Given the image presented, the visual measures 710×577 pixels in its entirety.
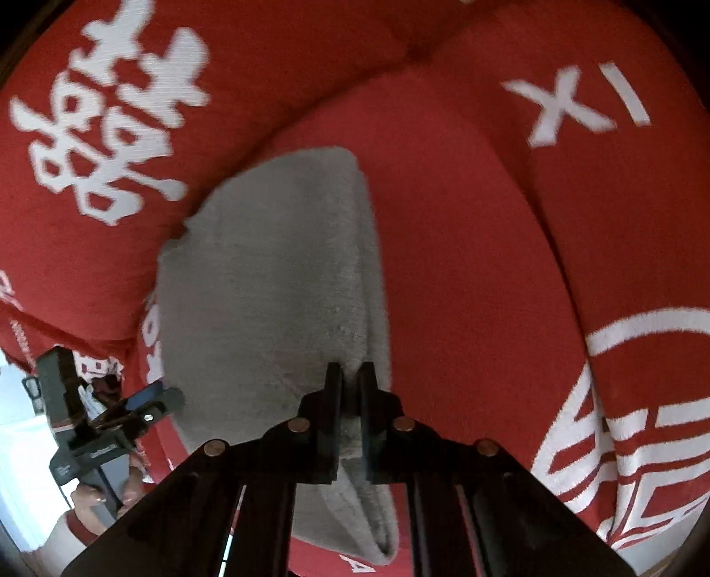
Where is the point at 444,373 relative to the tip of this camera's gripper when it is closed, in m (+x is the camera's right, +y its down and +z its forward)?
(0.048, 0.001, 0.006)

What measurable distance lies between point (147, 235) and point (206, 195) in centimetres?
8.4

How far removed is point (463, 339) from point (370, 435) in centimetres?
7.9

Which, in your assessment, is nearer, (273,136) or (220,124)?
(220,124)

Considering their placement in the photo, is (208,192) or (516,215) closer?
(516,215)

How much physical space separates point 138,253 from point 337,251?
25.9 centimetres

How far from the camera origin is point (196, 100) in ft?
0.40

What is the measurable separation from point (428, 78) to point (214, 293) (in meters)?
0.23

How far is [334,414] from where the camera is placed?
0.09 metres

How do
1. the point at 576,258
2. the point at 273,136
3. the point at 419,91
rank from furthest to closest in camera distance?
1. the point at 273,136
2. the point at 419,91
3. the point at 576,258

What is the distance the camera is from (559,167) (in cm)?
10.7

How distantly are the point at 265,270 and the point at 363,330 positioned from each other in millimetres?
75

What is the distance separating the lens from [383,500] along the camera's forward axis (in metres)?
0.13

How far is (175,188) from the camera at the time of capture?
0.621 feet

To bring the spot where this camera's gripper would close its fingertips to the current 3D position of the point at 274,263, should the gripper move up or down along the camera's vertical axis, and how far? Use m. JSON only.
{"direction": "up", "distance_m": 0.060}

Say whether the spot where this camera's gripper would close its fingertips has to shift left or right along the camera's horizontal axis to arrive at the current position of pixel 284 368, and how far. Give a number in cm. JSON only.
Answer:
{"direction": "left", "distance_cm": 3.9}

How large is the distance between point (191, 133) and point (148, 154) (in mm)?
38

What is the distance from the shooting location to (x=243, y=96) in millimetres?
142

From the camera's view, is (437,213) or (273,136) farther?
(273,136)

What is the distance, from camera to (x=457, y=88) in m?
0.14

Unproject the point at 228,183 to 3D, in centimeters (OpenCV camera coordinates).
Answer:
(-9.8, -9.5, 18.7)

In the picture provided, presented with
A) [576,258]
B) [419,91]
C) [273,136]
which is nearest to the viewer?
[576,258]

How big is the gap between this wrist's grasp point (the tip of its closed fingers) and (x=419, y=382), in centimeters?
3.8

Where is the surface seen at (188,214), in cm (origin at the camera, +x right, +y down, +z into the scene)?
(-16.5, -8.9, 23.2)

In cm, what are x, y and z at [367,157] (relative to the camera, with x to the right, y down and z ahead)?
(1.1, -9.5, 16.2)

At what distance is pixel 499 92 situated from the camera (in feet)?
0.40

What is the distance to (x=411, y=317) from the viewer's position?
0.475 ft
